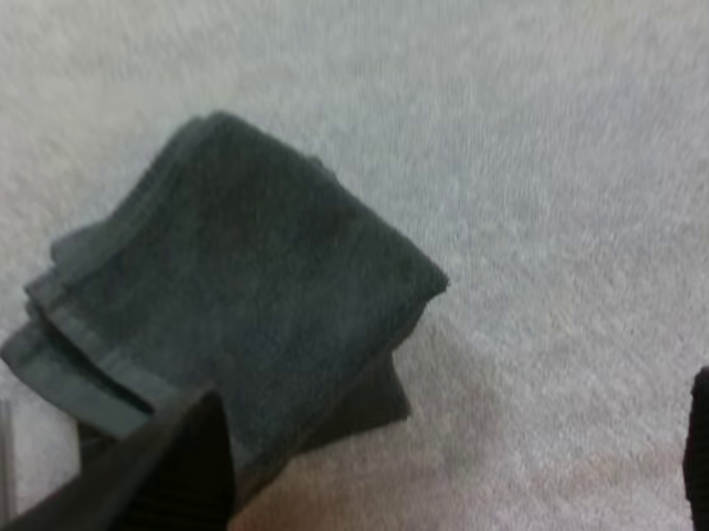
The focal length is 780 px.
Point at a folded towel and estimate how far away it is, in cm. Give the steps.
Pixel: (229, 288)
Edges: (107, 431), (332, 174)
Size in pixels = √((332 − 107)² + (431 − 174)²) = 342 px
Actual size ≈ 14.8 cm
Depth = focal length × actual size / size in pixels = 780 × 14.8 / 342 = 33.8 cm
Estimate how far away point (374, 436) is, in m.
0.367
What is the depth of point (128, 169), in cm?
42.2
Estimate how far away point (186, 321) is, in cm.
34.9
